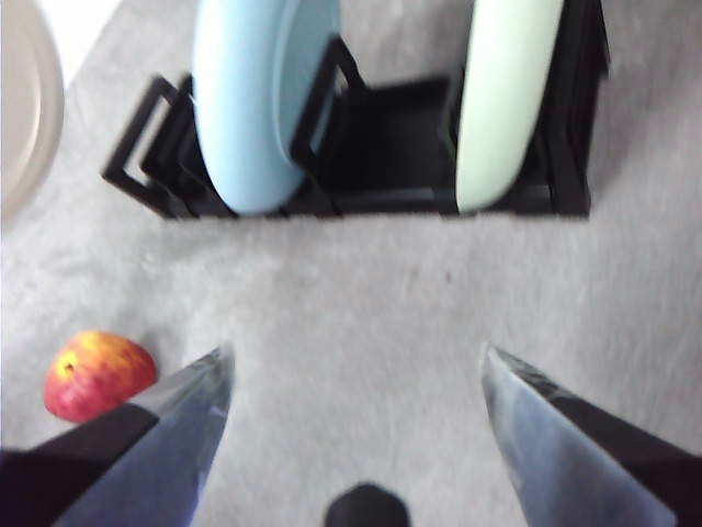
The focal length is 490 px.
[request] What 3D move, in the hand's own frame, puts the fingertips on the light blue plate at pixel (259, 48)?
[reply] Left 5.2 centimetres / up 8.2 centimetres / forward 16.5 centimetres
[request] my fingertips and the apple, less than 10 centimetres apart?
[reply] No
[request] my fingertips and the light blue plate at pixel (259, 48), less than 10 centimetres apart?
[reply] No
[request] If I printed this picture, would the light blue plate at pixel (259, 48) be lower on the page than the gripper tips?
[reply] No
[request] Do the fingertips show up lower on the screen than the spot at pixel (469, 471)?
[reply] No
